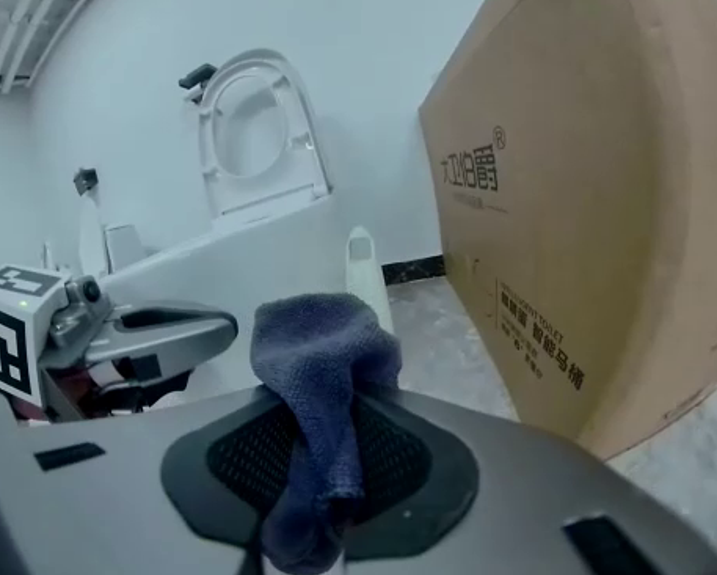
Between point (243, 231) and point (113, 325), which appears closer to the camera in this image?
point (113, 325)

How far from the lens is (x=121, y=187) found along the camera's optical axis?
2.877ft

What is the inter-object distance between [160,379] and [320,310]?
12.4 centimetres

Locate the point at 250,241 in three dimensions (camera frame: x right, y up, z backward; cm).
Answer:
(-12.8, 5.4, -25.9)

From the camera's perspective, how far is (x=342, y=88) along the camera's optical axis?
2.260 ft

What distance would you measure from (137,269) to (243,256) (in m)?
0.12

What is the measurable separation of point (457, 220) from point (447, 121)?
25.9 centimetres

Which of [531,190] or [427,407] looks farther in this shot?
[531,190]

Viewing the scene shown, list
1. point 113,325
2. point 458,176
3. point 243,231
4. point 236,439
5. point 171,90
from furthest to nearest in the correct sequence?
point 171,90
point 458,176
point 243,231
point 113,325
point 236,439

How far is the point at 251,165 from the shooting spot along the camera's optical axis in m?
0.61

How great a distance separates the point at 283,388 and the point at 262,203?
62.6 cm

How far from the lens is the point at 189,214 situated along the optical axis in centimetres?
93.1

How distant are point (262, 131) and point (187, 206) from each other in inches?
25.00

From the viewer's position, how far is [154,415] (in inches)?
2.11

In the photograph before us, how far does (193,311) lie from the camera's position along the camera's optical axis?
156 millimetres

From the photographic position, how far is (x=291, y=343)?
0.09m

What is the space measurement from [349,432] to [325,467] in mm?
19

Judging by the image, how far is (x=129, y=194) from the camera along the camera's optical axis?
89.3 cm

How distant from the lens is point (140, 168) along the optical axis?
832mm

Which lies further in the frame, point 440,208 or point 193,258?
point 440,208

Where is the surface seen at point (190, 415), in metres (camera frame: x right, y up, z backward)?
(-0.053, -0.043, -0.062)

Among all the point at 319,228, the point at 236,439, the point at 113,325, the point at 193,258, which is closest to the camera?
the point at 236,439

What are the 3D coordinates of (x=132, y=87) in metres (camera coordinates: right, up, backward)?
(-1.133, 1.013, -0.630)
